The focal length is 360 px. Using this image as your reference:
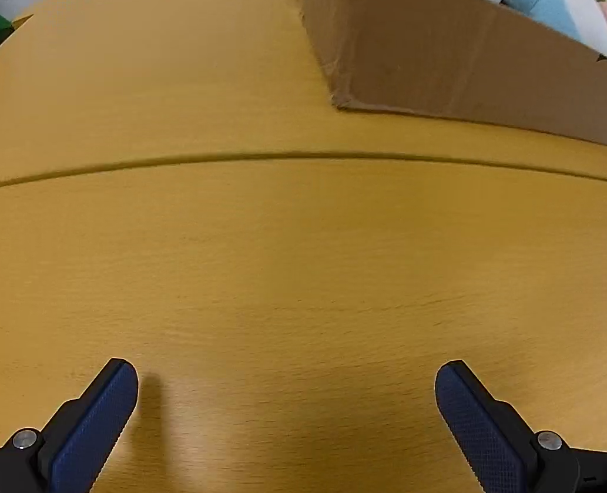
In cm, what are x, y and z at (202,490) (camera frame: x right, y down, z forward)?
(-3.3, 8.1, 9.6)

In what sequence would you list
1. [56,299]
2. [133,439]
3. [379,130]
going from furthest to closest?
[379,130] > [56,299] > [133,439]

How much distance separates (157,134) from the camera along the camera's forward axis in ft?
0.605

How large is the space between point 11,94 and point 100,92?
0.111 meters

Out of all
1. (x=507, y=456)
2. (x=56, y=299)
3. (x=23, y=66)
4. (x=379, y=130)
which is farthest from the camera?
(x=23, y=66)

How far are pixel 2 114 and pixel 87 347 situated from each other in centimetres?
22.8

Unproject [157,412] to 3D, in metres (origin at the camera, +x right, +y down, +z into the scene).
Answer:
(-0.050, 0.058, 0.109)

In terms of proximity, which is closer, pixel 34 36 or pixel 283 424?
pixel 283 424

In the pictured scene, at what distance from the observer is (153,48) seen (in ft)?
0.804

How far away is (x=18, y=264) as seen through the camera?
133mm

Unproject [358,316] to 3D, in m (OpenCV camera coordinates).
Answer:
(0.021, 0.027, 0.135)

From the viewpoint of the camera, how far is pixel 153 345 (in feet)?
0.401

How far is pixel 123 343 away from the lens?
12.1 centimetres

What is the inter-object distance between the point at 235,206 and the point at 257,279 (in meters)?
0.039

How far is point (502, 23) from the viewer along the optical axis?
0.151 meters

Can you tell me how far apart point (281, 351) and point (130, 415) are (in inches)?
2.29

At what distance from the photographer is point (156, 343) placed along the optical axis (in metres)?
0.123

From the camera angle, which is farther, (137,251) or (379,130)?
(379,130)

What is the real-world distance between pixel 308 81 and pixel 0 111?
0.249 metres

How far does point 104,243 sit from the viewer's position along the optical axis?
0.144 m

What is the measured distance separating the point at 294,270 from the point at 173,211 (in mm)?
62

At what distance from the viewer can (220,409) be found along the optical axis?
0.112m

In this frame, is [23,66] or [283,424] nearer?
[283,424]
